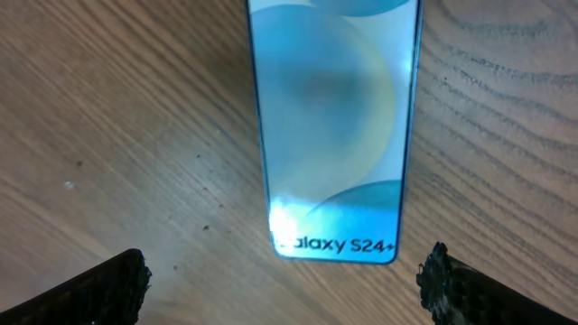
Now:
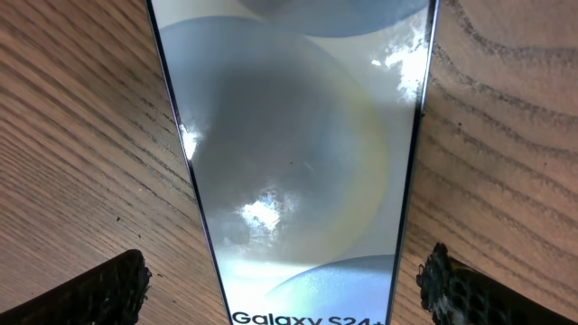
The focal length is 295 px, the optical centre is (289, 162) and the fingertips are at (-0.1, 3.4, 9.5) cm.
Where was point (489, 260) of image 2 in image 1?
[476, 193]
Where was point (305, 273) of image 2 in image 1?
[333, 199]
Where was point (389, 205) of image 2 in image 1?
[396, 138]
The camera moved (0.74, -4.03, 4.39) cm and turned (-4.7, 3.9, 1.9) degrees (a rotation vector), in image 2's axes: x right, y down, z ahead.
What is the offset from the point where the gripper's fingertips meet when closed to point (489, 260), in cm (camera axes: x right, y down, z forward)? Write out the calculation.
Same point in image 1: (476, 193)
Lens distortion: small
With the camera's turn undone = (476, 193) rotated by (4.7, -3.9, -1.9) degrees = (449, 162)
Shift in y = 162 - 260 = -98 px
Pixels from centre = 162 - 162 = 0 px
Depth = (focal length * move down - pixels from centre * move ahead) / shift = (295 * (-4.03) - 0 * 4.39) / (-98) = (-1188.85 - 0) / (-98) = -1188.85 / (-98) = 12.1 cm
Right of the camera = (x - centre x) * depth / focal length = (489 - 289) * 12.1 / 295 = 8.2 cm
Down from the camera = (y - centre y) * depth / focal length = (260 - 162) * 12.1 / 295 = 4.0 cm
Offset = (right, down, depth) - fingertips = (8.2, 4.0, 12.1) - (-0.1, 3.4, 9.5) = (8.3, 0.6, 2.6) cm
If I closed now, would that point be between the fingertips? no
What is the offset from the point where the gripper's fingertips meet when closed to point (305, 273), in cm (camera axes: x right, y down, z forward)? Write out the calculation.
Same point in image 1: (333, 199)
Lens distortion: small
With the camera's turn undone = (333, 199) rotated by (4.7, -3.9, -1.9) degrees = (313, 173)
Shift in y = 173 - 273 = -100 px
Pixels from centre = 173 - 162 = 11 px
Depth = (focal length * move down - pixels from centre * move ahead) / shift = (295 * (-4.03) - 11 * 4.39) / (-100) = (-1188.85 - 48.29) / (-100) = -1237.14 / (-100) = 12.4 cm
Right of the camera = (x - centre x) * depth / focal length = (305 - 289) * 12.4 / 295 = 0.7 cm
Down from the camera = (y - centre y) * depth / focal length = (273 - 162) * 12.4 / 295 = 4.7 cm
Offset = (right, down, depth) - fingertips = (0.7, 4.7, 12.4) - (-0.1, 3.4, 9.5) = (0.8, 1.3, 2.9) cm
If I closed now, would that point be between the fingertips? no
